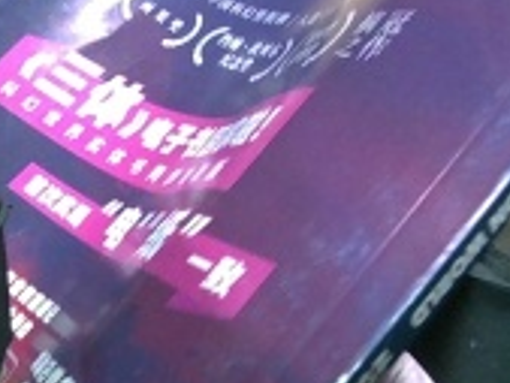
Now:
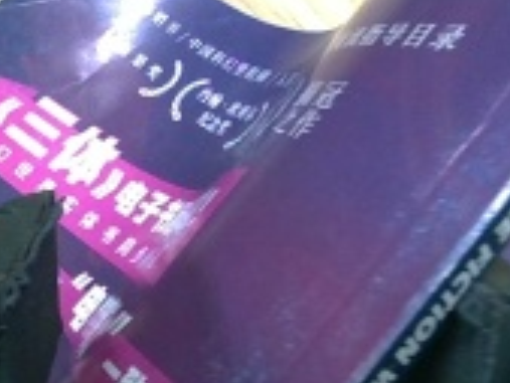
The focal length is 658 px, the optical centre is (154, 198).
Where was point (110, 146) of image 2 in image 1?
[135, 91]
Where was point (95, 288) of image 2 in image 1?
[126, 210]
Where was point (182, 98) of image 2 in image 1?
[203, 45]
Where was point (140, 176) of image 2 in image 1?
[165, 114]
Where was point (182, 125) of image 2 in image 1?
[205, 67]
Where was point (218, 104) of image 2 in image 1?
[239, 46]
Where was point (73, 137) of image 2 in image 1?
[100, 86]
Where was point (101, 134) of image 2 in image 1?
[126, 81]
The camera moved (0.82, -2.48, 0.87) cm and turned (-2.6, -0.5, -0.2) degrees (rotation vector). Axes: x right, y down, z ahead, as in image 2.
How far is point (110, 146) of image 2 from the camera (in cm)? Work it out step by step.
Match in image 1: (135, 91)
Lens distortion: small
Without the rotation = (135, 91) rotated by (2.6, 0.5, 0.2) degrees = (141, 60)
Disparity in y = 60 - 146 = -86 px
Pixels from centre = 60 - 198 = -138 px
Depth = (focal length * move down - pixels from centre * move ahead) / disparity = (658 * (-2.48) - (-138) * 0.87) / (-86) = (-1631.84 - (-120.06)) / (-86) = -1511.78 / (-86) = 17.6 cm
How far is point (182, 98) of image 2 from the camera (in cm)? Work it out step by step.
Match in image 1: (203, 45)
Lens distortion: small
Without the rotation = (203, 45) rotated by (2.6, 0.5, 0.2) degrees = (210, 13)
Disparity in y = 13 - 98 = -85 px
Pixels from centre = 13 - 198 = -185 px
Depth = (focal length * move down - pixels from centre * move ahead) / disparity = (658 * (-2.48) - (-185) * 0.87) / (-85) = (-1631.84 - (-160.95)) / (-85) = -1470.89 / (-85) = 17.3 cm
